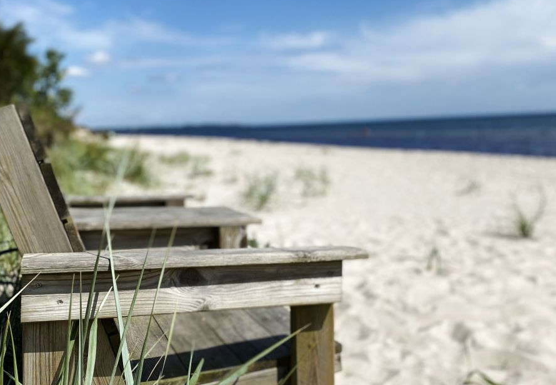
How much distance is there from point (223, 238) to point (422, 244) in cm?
267

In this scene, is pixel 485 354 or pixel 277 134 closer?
pixel 485 354

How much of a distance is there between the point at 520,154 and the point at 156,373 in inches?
734

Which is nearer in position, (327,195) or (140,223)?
(140,223)

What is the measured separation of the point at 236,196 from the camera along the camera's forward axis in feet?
24.8

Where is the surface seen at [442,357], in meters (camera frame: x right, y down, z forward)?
(0.77, 0.77, 2.56)

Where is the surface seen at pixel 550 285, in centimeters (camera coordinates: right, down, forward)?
(174, 59, 348)

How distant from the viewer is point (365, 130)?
131ft

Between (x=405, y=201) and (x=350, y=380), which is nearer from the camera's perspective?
(x=350, y=380)

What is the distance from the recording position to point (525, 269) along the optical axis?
3856 mm

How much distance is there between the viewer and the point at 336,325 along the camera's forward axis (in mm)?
2989

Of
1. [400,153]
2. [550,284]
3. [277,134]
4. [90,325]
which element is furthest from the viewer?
[277,134]

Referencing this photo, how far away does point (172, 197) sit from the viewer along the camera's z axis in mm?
3091

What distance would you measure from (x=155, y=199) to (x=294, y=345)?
1.72 meters

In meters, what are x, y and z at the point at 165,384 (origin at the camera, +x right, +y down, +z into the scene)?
(-0.28, 0.48, 1.40)

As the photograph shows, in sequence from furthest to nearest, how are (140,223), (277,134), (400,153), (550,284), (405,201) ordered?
(277,134) > (400,153) > (405,201) > (550,284) > (140,223)

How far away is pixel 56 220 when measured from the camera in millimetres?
1395

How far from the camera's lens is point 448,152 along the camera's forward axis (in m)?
18.9

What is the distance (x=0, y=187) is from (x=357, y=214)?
5.12 meters

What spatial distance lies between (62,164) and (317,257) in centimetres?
508

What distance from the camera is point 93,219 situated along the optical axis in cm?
241

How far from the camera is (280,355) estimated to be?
5.30 ft

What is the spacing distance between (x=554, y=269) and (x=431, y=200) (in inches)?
137
